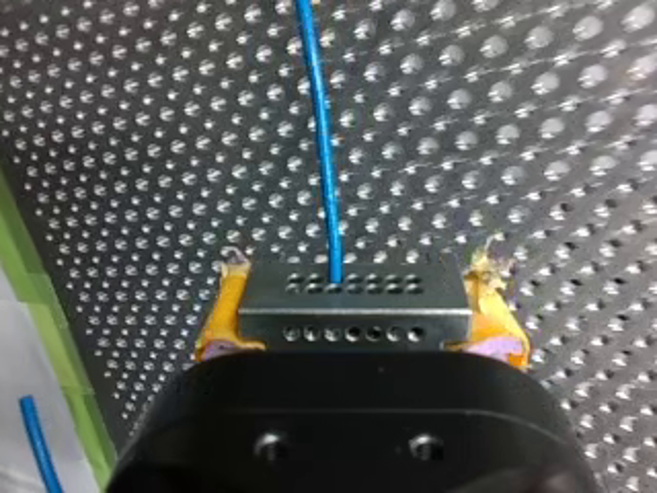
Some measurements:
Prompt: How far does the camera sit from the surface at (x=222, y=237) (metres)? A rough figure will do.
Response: 0.40 m

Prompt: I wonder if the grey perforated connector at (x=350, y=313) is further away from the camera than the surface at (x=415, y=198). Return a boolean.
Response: False

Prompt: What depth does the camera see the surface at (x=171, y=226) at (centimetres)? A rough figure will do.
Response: 42 cm

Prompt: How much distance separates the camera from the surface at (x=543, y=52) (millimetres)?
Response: 270 mm

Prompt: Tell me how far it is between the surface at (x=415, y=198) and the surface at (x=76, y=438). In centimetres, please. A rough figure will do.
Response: 43 cm

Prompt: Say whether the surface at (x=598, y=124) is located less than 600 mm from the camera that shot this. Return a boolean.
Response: True

